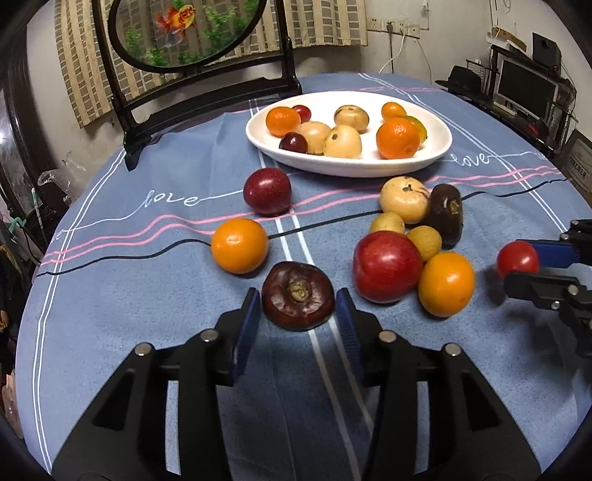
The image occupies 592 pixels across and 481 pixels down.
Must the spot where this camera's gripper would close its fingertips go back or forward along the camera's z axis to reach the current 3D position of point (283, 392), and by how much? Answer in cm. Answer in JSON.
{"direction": "back", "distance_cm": 3.3}

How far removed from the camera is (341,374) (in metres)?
0.103

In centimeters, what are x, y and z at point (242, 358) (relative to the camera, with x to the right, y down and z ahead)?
(-2.1, 4.8, 7.7)

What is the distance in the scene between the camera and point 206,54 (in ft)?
0.970

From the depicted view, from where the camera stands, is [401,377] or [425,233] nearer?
[401,377]

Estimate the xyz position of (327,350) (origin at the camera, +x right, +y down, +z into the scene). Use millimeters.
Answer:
(17, 64, 114)

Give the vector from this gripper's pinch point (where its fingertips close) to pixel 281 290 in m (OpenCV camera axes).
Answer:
(-0.008, -0.004, -0.009)

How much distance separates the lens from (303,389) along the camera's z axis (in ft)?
0.323

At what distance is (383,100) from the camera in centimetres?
30.4

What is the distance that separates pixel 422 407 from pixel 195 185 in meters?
0.275

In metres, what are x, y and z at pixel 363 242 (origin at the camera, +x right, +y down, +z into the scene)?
(0.037, 0.005, 0.121)

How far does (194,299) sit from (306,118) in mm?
270

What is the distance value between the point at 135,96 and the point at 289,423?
4.037ft

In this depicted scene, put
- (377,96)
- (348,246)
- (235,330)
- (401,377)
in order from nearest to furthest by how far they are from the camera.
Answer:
1. (401,377)
2. (235,330)
3. (348,246)
4. (377,96)

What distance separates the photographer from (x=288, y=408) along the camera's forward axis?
0.301 feet

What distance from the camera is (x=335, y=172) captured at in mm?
189

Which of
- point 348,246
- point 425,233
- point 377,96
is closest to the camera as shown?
point 425,233

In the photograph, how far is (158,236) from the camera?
0.583 feet

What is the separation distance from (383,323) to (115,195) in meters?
0.361

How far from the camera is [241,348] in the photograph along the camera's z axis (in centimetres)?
8.0

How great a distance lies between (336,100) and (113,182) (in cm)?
39.9

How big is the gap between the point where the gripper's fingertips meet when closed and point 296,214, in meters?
0.076

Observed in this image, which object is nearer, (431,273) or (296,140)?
(431,273)

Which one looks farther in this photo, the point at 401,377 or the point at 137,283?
the point at 137,283

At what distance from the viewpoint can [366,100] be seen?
1.032 feet

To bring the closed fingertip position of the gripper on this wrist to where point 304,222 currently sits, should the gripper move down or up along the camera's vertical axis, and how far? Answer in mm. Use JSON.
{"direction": "up", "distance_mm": 45}
